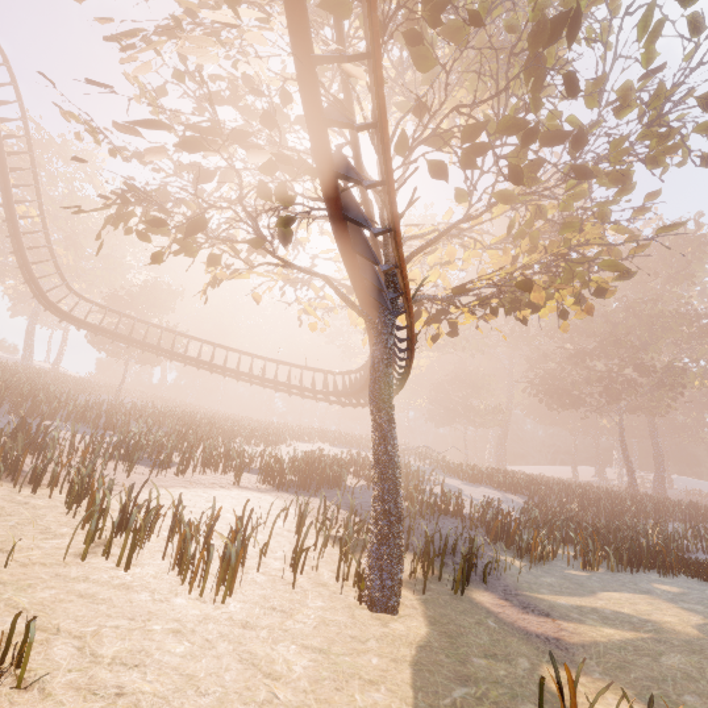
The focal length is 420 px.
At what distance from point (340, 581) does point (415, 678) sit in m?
3.28

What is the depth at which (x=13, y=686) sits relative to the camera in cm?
498

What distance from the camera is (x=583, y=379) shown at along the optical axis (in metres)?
45.9

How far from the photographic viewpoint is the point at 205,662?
5.97 metres

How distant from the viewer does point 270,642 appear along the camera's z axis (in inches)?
264

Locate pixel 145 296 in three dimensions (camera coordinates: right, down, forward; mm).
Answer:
(-18905, -5322, 38484)

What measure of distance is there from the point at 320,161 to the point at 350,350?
4398cm

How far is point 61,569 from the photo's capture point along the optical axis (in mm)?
7698

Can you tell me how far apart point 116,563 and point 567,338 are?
161ft

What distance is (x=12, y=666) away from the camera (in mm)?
5252

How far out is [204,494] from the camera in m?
13.9

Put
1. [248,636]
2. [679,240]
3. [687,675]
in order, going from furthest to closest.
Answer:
[679,240] → [687,675] → [248,636]

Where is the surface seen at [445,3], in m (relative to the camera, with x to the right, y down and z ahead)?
(1.31, -5.03, 5.71)

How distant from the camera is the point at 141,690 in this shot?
17.3 ft

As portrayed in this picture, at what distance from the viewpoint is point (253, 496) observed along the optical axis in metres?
14.7

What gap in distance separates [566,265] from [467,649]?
31.6ft

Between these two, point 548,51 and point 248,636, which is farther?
point 548,51

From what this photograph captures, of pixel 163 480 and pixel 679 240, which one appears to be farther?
pixel 679 240

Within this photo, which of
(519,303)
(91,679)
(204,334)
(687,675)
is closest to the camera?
(91,679)

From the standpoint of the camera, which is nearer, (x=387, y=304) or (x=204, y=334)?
(x=387, y=304)

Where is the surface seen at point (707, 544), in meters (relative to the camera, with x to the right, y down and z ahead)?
(16.48, 8.79, 19.79)

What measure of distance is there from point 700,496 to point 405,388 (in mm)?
45045

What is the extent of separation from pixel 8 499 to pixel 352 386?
53.9 feet
